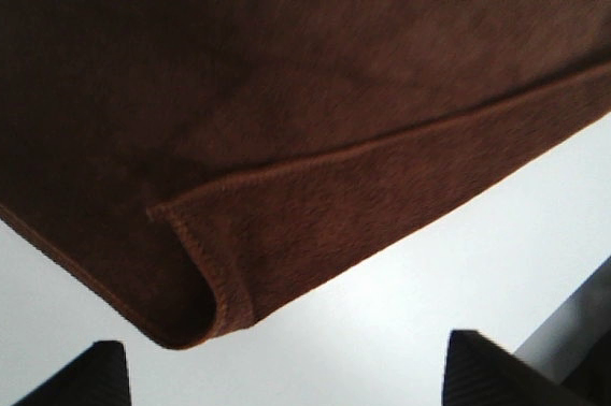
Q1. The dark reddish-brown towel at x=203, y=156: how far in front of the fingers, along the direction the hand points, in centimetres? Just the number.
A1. 10.0

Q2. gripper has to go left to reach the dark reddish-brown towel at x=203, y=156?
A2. yep

